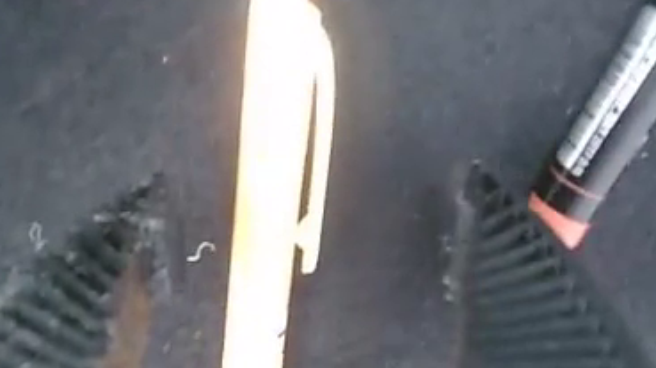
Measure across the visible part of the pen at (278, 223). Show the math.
True span ~ 1.6 cm
Edges: (233, 220), (320, 227)
Apparent span = sqrt((320 - 233)**2 + (227 - 220)**2) = 87 px
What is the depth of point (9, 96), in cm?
13.2
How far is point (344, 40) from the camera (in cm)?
13.0
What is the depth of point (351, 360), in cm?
15.5
